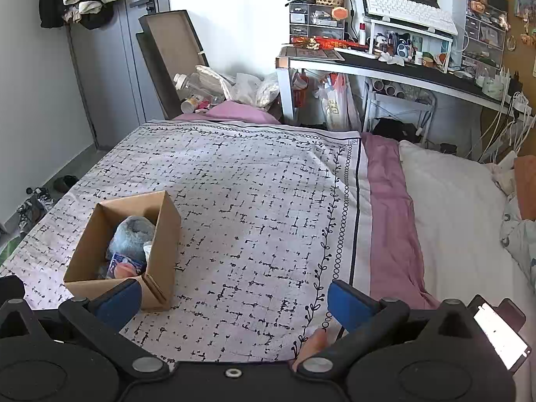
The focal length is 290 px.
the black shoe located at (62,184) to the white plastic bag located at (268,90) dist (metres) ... 1.26
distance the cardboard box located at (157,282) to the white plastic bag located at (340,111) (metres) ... 1.02
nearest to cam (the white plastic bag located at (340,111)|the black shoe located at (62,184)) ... white plastic bag
